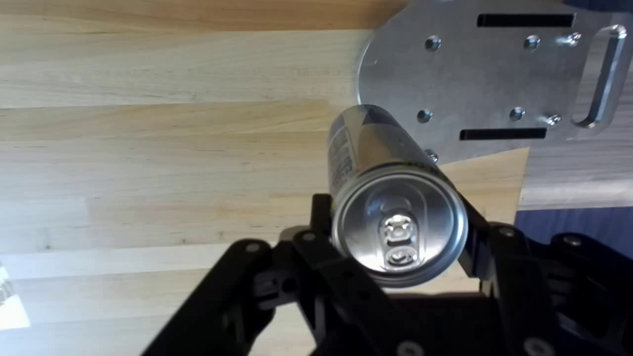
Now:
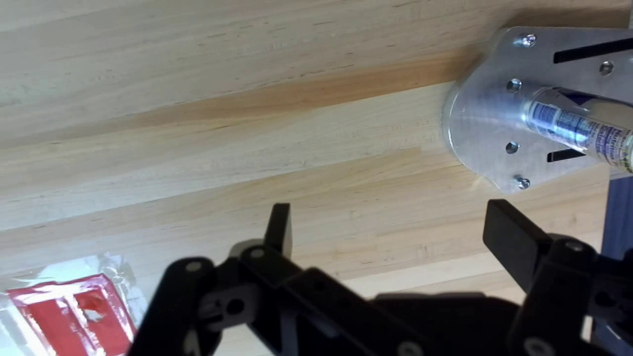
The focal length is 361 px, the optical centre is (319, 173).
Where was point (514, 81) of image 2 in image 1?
[434, 39]
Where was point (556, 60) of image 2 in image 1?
[479, 23]
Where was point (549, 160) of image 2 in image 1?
[461, 138]
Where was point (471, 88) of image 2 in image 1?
[387, 37]
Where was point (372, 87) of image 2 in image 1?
[279, 18]
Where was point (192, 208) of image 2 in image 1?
[55, 127]
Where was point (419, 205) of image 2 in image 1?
[321, 168]
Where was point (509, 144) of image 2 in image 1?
[421, 112]
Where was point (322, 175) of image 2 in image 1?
[214, 113]
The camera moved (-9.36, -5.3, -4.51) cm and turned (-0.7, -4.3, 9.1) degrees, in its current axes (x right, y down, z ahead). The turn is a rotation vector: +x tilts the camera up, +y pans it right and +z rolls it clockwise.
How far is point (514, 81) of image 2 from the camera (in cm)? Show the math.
Match in image 1: (434, 39)
Lens distortion: small
With the camera's turn undone = (434, 39) rotated by (0.7, 4.3, -9.1) degrees = (441, 11)
Shift in x = 441 - 514 = -73 px
Pixels from centre = 441 - 319 = 122 px
Depth = (focal length * move right - pixels from centre * move ahead) / shift = (361 * (-9.36) - 122 * (-4.51)) / (-73) = (-3378.96 - (-550.22)) / (-73) = -2828.74 / (-73) = 38.7 cm
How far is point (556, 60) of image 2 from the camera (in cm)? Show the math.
Match in image 1: (479, 23)
Lens distortion: small
With the camera's turn undone = (479, 23) rotated by (0.7, 4.3, -9.1) degrees = (486, -14)
Shift in y = -14 - 60 = -74 px
Pixels from centre = -14 - 173 = -187 px
Depth = (focal length * move down - pixels from centre * move ahead) / shift = (361 * (-5.3) - (-187) * (-4.51)) / (-74) = (-1913.3 - 843.37) / (-74) = -2756.67 / (-74) = 37.3 cm
